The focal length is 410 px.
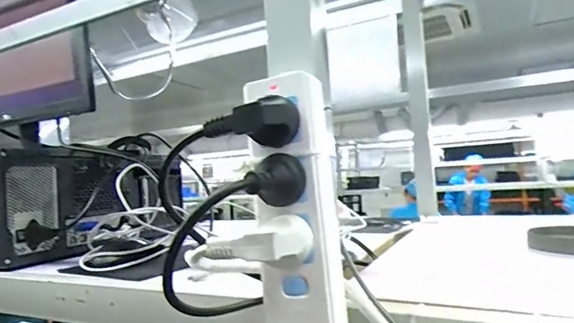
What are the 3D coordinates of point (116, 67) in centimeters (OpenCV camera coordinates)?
(-84.6, -46.6, 204.6)

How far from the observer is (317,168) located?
0.951 feet

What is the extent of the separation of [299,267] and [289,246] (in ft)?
0.09

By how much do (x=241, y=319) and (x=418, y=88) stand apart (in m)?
0.77

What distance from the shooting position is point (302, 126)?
0.29 meters

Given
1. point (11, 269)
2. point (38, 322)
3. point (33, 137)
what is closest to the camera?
point (11, 269)

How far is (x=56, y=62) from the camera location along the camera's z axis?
0.74 metres

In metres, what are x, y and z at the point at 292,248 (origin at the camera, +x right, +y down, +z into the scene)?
(0.004, 0.056, 0.268)

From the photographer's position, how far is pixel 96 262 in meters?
0.59

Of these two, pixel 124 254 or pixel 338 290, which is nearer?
pixel 338 290

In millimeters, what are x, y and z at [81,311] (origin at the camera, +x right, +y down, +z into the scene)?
(-254, 185, 509)

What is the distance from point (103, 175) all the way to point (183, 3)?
66.2 centimetres

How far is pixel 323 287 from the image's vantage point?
28.2 centimetres

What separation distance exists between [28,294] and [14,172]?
22.5 cm

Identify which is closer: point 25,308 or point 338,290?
point 338,290

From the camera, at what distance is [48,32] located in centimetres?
50.3

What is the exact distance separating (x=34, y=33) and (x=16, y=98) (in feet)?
1.80

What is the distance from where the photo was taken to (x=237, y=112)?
279 millimetres

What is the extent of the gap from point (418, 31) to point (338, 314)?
2.767ft

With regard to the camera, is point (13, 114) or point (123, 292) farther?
point (13, 114)

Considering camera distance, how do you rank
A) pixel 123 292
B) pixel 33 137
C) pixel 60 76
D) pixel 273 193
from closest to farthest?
pixel 273 193 → pixel 123 292 → pixel 60 76 → pixel 33 137

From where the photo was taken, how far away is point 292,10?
0.33 meters

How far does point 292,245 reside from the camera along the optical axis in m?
0.27
